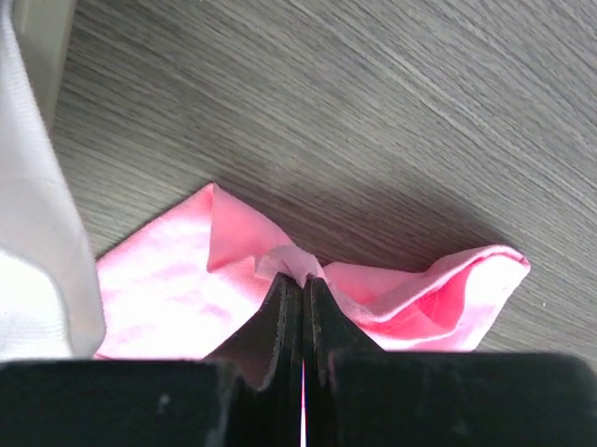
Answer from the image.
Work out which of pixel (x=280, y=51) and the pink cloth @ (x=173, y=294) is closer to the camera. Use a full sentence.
Checking pixel (x=280, y=51) against the pink cloth @ (x=173, y=294), the one with less depth is pixel (x=280, y=51).
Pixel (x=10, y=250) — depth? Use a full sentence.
Pixel (x=10, y=250) lies at roughly 3 inches from the camera.
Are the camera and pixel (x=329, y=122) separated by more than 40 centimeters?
no
